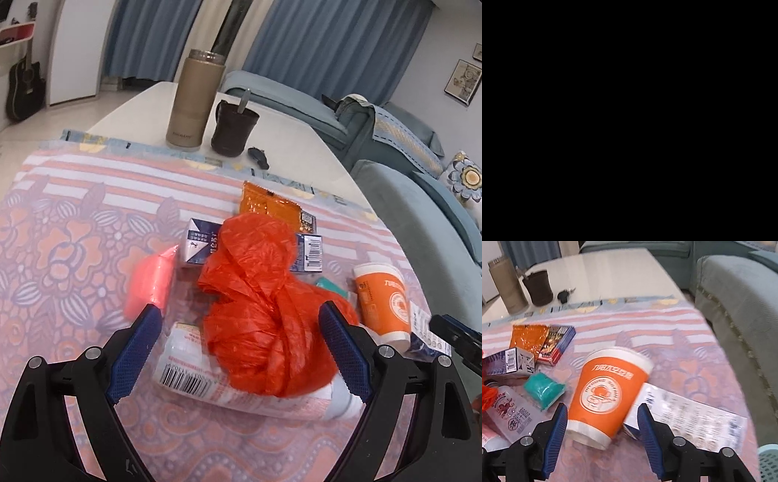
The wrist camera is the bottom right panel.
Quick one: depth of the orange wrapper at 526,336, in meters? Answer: 0.276 meters
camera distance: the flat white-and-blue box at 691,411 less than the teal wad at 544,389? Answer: yes
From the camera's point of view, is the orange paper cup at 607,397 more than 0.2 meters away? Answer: no
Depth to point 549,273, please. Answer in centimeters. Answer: 64.7 centimeters
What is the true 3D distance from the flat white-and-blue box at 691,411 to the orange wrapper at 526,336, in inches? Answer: 11.6 inches
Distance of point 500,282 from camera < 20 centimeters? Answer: no
